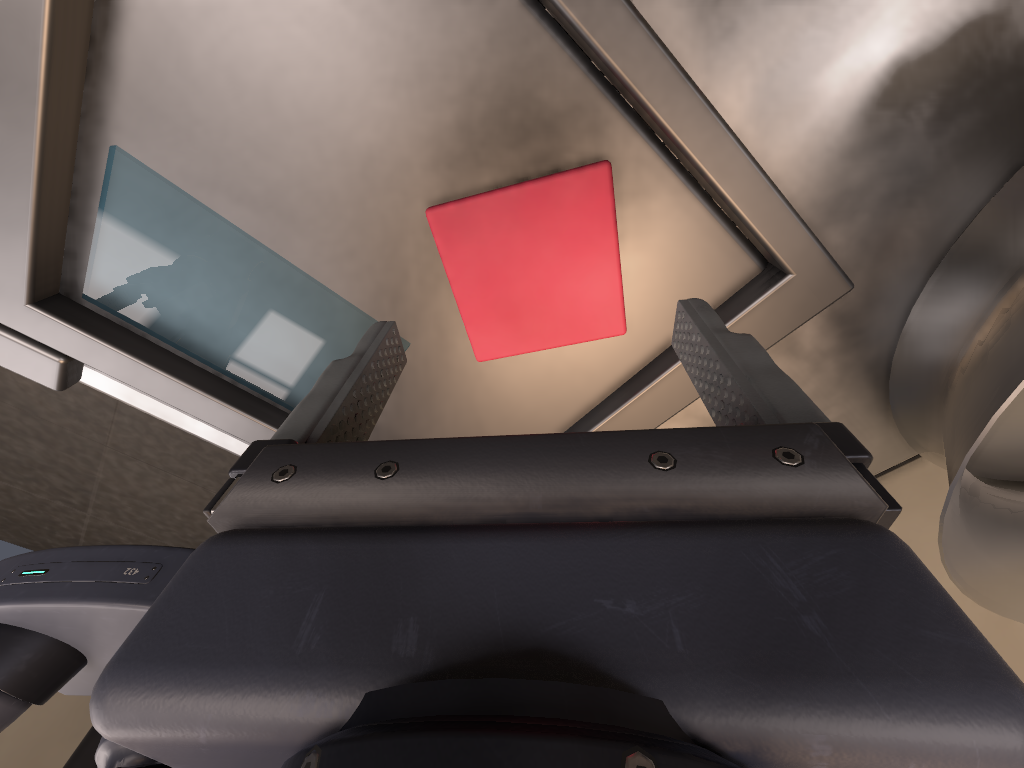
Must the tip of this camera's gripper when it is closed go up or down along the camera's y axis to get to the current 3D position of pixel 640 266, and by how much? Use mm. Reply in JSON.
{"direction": "up", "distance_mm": 48}

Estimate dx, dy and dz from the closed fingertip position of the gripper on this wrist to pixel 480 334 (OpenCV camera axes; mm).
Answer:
(-29, -10, 91)

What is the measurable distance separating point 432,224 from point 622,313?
0.399ft

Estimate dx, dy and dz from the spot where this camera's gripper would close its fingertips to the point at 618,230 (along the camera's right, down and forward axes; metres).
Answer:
(0.051, -0.064, 0.059)

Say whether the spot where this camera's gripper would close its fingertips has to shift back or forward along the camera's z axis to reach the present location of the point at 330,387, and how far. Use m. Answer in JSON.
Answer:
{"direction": "back", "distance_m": 0.038}

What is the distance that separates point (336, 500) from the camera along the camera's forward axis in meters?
0.07

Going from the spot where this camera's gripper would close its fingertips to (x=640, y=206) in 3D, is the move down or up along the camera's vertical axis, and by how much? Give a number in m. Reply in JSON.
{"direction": "up", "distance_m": 0.074}

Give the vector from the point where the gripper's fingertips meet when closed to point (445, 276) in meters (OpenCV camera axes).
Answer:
(-0.049, -0.044, 0.078)

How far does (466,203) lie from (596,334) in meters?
0.11

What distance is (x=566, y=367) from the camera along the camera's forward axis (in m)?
0.28

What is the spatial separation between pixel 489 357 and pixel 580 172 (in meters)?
0.12

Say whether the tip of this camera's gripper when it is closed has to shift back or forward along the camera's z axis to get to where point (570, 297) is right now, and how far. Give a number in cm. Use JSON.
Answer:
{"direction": "forward", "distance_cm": 7.4}

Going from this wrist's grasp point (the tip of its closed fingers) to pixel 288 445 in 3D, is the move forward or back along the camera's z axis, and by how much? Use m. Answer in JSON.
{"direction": "back", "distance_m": 0.078}

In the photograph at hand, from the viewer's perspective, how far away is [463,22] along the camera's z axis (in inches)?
6.83

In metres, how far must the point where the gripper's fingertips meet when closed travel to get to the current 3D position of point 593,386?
0.13

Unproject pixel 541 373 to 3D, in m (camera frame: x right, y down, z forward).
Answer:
(0.021, -0.007, 0.278)

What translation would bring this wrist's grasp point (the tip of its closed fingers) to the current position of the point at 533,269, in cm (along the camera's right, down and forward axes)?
(0.4, -4.5, 6.5)

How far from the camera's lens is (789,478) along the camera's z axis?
6.4 centimetres

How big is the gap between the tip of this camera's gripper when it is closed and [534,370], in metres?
0.12

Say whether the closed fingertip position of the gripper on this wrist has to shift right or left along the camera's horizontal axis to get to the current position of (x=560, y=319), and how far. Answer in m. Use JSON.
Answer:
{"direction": "right", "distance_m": 0.021}
